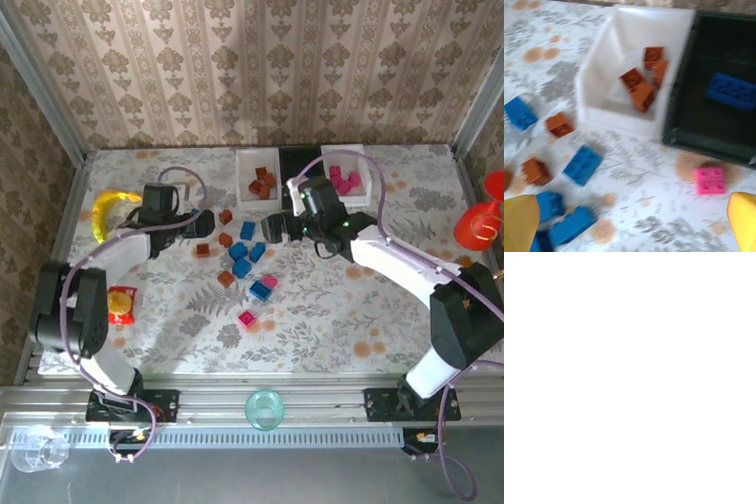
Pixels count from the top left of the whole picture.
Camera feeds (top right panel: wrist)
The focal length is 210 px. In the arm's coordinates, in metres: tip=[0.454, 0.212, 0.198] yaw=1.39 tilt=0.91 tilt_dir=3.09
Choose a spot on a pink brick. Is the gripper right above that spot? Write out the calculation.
Pink brick: pixel (711, 180)
Going straight down, the gripper lands at: (657, 217)
Error right in the picture ≈ 0.067 m
Error up in the picture ≈ 0.039 m
Picture right, in the arm's axes = (cos(yaw), sin(yaw)) = (cos(1.39), sin(1.39)) = (0.180, 0.984)
Picture up, in the arm's axes = (-sin(yaw), cos(yaw)) = (-0.984, 0.180)
Move = error right × picture right + error up × picture up = 0.067 × (0.180, 0.984) + 0.039 × (-0.984, 0.180) = (-0.026, 0.073) m
Goal = tip + move = (0.454, 0.212) + (-0.026, 0.073) = (0.428, 0.285) m
Distance to move = √((-0.026)² + 0.073²) = 0.077 m
Lined up (within 0.02 m)? 0.077 ≥ 0.02, so no
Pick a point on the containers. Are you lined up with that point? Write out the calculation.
Containers: pixel (619, 119)
Going straight down, the gripper lands at: (657, 217)
Error right in the picture ≈ -0.038 m
Error up in the picture ≈ 0.117 m
Picture right, in the arm's axes = (cos(yaw), sin(yaw)) = (cos(1.39), sin(1.39)) = (0.180, 0.984)
Picture up, in the arm's axes = (-sin(yaw), cos(yaw)) = (-0.984, 0.180)
Move = error right × picture right + error up × picture up = -0.038 × (0.180, 0.984) + 0.117 × (-0.984, 0.180) = (-0.122, -0.016) m
Goal = tip + move = (0.454, 0.212) + (-0.122, -0.016) = (0.332, 0.196) m
Distance to move = √((-0.122)² + (-0.016)²) = 0.123 m
Lined up (within 0.02 m)? 0.123 ≥ 0.02, so no
